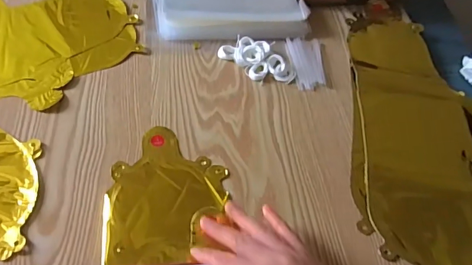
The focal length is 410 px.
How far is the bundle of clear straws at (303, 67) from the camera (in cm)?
55.8
